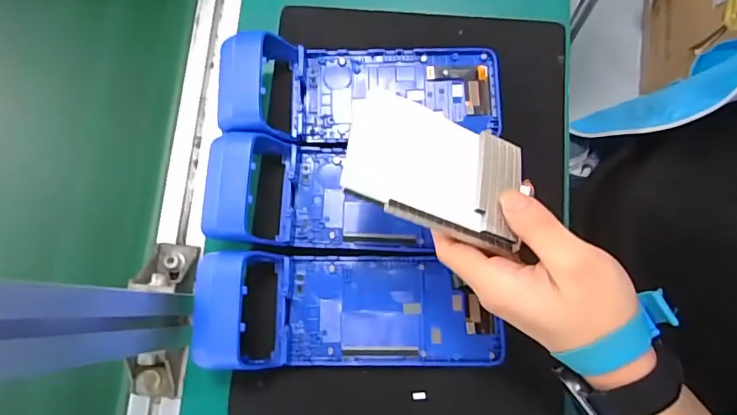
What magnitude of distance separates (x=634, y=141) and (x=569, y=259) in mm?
250

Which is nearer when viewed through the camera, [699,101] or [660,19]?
[699,101]

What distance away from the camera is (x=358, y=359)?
1.239ft

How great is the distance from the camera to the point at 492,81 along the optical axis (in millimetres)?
427

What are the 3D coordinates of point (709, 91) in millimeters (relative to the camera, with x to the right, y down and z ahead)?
(254, -87, 372)

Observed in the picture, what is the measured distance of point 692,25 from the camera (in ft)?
3.637

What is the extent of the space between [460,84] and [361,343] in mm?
227

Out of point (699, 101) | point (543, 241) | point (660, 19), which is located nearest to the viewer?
point (543, 241)

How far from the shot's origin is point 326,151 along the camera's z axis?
1.350 feet

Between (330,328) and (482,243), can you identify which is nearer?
(482,243)

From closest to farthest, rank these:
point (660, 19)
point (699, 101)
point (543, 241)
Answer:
point (543, 241), point (699, 101), point (660, 19)

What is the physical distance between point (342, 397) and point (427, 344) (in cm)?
7.6

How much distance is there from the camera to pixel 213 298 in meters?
0.359

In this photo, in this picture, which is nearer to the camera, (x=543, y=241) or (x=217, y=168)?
(x=543, y=241)

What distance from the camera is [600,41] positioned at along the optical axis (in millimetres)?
1309

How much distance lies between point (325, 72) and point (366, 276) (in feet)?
0.576

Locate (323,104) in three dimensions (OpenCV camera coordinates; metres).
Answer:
(-0.038, -0.087, 0.422)

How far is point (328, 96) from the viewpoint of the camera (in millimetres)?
423

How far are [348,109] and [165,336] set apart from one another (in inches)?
8.83

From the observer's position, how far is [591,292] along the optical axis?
273mm

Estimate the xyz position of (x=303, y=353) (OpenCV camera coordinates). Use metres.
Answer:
(-0.049, 0.110, 0.378)

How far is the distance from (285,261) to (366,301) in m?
0.070

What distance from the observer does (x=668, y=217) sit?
0.361m
